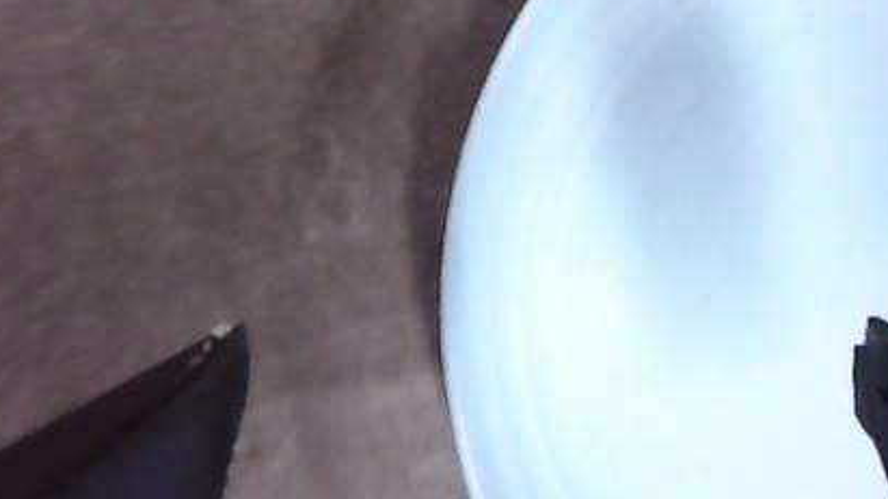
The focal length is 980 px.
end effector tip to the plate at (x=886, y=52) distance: 132mm
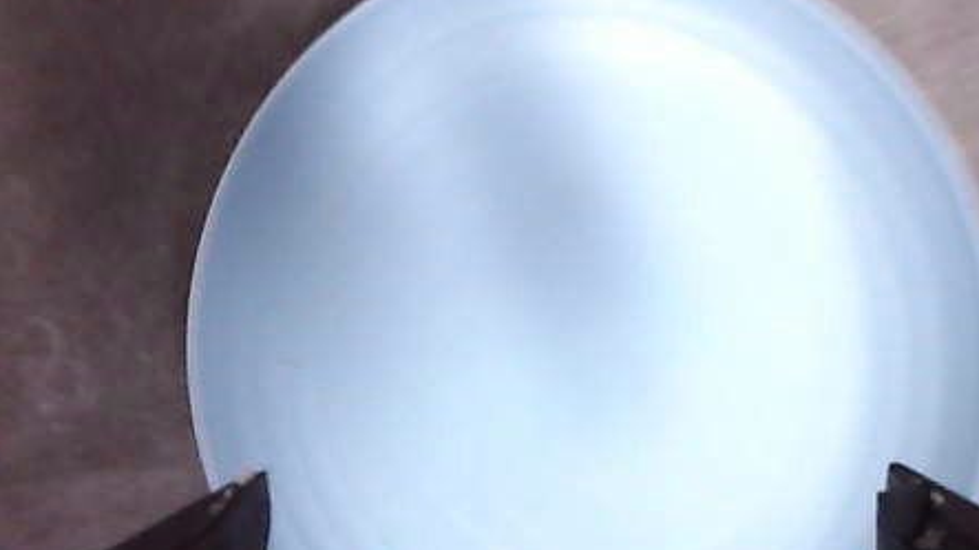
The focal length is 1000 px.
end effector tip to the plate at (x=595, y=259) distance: 136mm
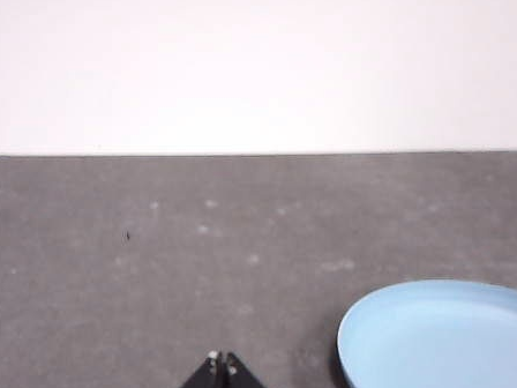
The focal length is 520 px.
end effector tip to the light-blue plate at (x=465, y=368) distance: 280mm
